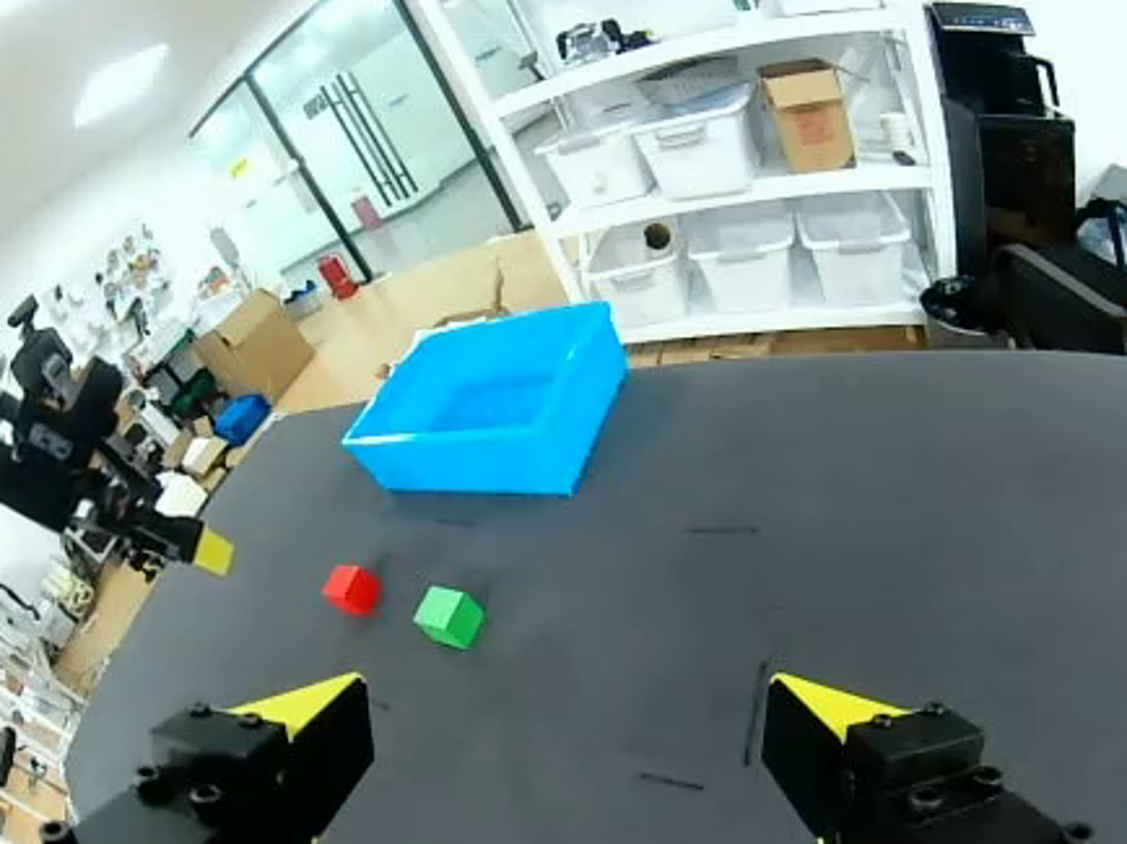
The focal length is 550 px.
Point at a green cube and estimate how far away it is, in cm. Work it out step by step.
Position in the image: (450, 614)
Edges: (421, 602), (479, 631)
Apparent size = √((479 - 421)² + (631 - 602)²) = 65 px
Actual size ≈ 4.4 cm
Distance from the camera = focal length × actual size / apparent size = 550 × 4.4 / 65 = 37.2 cm
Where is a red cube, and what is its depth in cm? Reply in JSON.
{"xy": [351, 588], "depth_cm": 40.4}
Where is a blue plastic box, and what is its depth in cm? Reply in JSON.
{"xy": [497, 406], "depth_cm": 54.3}
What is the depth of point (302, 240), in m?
3.704
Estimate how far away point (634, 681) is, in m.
0.293
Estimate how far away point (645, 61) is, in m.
1.017
